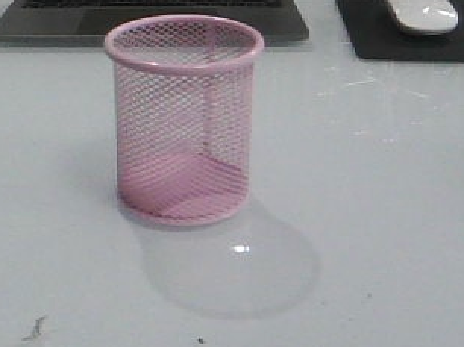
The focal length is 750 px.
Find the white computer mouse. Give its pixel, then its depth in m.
(414, 14), 0.705 m
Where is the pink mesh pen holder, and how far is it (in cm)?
(185, 84), 38.5 cm
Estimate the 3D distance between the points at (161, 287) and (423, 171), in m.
0.21
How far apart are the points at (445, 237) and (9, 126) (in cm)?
30.8
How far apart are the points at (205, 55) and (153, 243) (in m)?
0.12
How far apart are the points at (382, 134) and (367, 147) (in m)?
0.03
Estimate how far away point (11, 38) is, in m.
0.69
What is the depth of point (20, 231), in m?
0.42
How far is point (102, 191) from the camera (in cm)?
46.5
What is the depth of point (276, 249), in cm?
40.5
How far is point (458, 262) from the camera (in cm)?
39.4
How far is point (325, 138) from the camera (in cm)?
52.6
